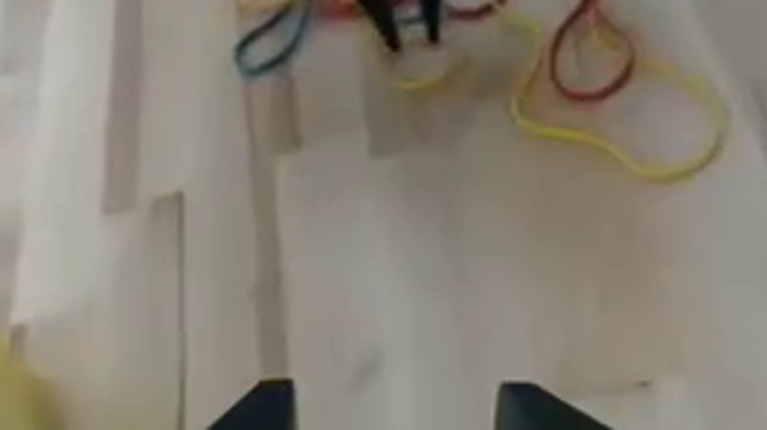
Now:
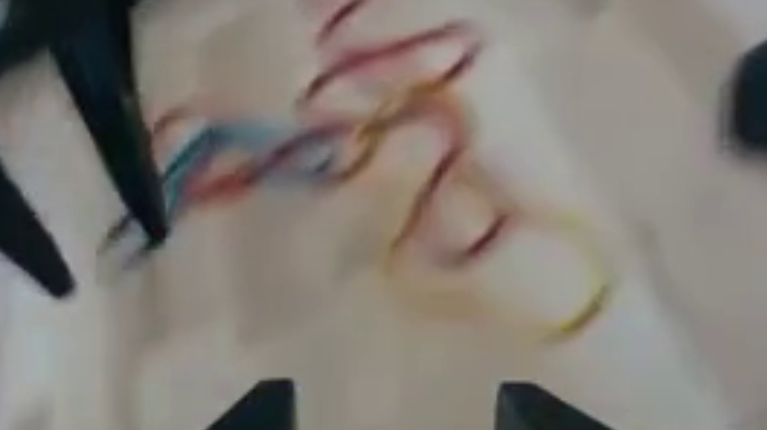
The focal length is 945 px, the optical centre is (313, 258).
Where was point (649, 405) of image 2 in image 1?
[746, 248]
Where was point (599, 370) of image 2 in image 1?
[705, 215]
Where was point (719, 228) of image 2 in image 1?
out of view
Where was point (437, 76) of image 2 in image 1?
out of view
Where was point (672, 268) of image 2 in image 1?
out of view
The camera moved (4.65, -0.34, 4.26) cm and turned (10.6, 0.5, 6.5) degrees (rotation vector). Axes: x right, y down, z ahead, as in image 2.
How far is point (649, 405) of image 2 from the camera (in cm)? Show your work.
In image 1: (746, 248)
Lens distortion: small
Without the rotation = (746, 248) rotated by (-10.6, -0.5, -6.5) degrees = (747, 375)
Shift in x = 747 - 649 = 98 px
Pixels from centre = 747 - 313 = 434 px
Depth = (focal length × move right - pixels from centre × move ahead) / shift = (945 × 4.65 - 434 × 4.26) / 98 = (4394.25 - 1848.84) / 98 = 2545.41 / 98 = 26.0 cm
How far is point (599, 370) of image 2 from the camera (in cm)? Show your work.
In image 1: (705, 215)
Lens distortion: small
Without the rotation = (705, 215) rotated by (-10.6, -0.5, -6.5) degrees = (700, 346)
Shift in x = 700 - 599 = 101 px
Pixels from centre = 700 - 313 = 387 px
Depth = (focal length × move right - pixels from centre × move ahead) / shift = (945 × 4.65 - 387 × 4.26) / 101 = (4394.25 - 1648.62) / 101 = 2745.63 / 101 = 27.2 cm
